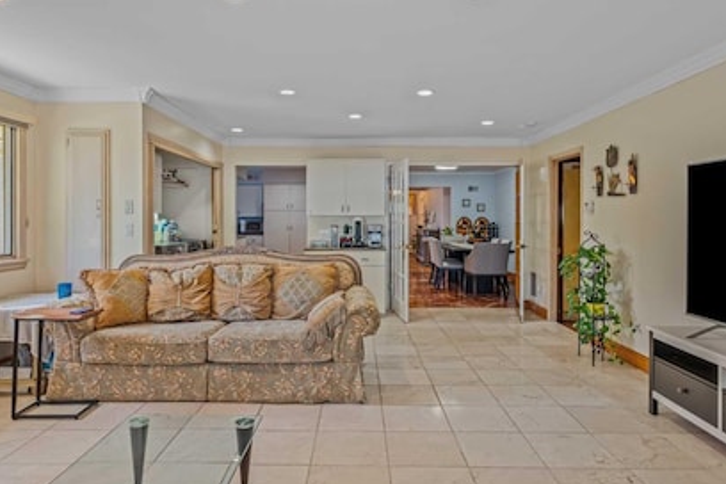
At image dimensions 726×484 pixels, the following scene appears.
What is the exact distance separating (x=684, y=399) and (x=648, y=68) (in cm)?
229

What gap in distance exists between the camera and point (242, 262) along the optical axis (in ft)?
13.9

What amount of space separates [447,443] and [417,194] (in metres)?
10.2

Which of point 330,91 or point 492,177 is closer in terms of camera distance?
point 330,91

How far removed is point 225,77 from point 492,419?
3153 mm

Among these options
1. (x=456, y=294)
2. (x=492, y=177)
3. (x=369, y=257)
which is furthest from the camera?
(x=492, y=177)

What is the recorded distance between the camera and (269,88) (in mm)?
4355

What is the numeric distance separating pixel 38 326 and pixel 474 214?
931 centimetres

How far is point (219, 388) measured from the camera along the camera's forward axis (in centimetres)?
353

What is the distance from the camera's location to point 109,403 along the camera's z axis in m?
3.52

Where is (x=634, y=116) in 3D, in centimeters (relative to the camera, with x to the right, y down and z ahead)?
(228, -106, 437)

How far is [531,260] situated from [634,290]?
2763 millimetres

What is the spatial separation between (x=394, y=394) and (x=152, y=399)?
1.67 metres

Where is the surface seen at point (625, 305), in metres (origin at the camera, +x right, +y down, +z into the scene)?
(2.29, 0.54, 4.61)

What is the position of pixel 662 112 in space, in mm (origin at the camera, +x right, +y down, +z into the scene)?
(2277, -988, 3955)

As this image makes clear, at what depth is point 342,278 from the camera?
4.28m

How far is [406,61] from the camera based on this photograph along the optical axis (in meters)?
3.60

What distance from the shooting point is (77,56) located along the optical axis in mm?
3464

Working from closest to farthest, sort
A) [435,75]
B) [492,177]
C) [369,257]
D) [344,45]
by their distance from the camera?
1. [344,45]
2. [435,75]
3. [369,257]
4. [492,177]

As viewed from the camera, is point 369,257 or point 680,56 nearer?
point 680,56

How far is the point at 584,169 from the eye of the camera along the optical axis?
5436 millimetres

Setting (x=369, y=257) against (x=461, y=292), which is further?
(x=461, y=292)

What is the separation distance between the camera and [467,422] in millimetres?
3278
